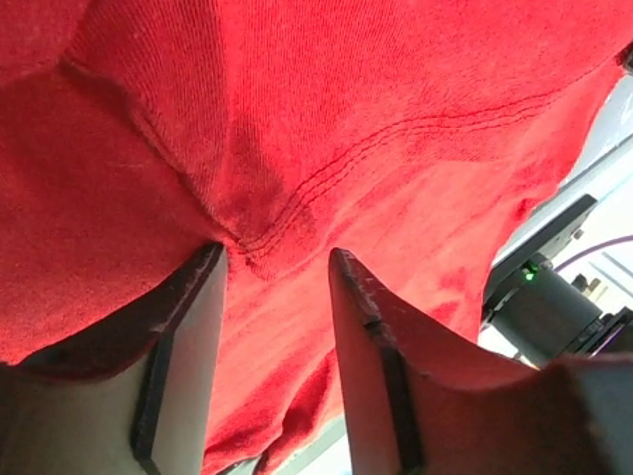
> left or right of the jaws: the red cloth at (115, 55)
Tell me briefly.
Left, as far as I can tell.
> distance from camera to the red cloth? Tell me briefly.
I'd say 8.5 centimetres.
